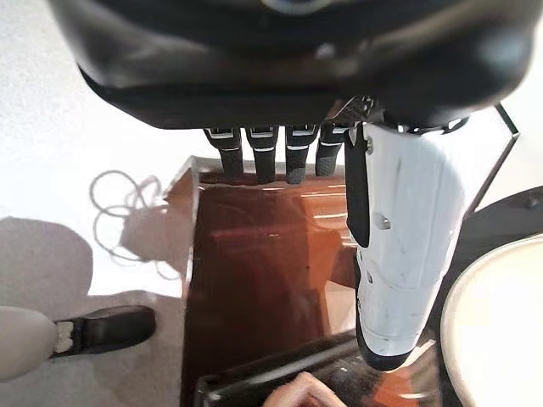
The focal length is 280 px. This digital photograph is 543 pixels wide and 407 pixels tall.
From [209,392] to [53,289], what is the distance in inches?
14.96

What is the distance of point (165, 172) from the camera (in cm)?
55.2

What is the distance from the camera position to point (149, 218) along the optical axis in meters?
0.519

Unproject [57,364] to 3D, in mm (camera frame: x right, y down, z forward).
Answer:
(-349, 260, 425)

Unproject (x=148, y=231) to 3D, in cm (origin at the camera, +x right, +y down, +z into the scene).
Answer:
(-24.5, 6.2, 51.3)

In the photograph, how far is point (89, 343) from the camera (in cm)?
40.3

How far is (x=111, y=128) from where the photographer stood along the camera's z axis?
21.08 inches

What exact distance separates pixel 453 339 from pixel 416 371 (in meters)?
0.058

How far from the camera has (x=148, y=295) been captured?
488mm

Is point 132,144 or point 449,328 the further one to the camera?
point 132,144

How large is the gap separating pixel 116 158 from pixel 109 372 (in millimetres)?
373

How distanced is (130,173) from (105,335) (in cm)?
28.1

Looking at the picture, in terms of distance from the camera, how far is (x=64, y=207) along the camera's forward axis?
1.548ft

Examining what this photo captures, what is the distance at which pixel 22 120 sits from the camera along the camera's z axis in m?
0.480

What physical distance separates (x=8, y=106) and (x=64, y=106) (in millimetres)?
82

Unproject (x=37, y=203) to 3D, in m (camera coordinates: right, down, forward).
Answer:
(-0.407, 0.010, 0.458)

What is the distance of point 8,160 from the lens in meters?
0.457

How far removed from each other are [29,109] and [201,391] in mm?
566

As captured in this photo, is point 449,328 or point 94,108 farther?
point 94,108

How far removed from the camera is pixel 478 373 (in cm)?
30.2
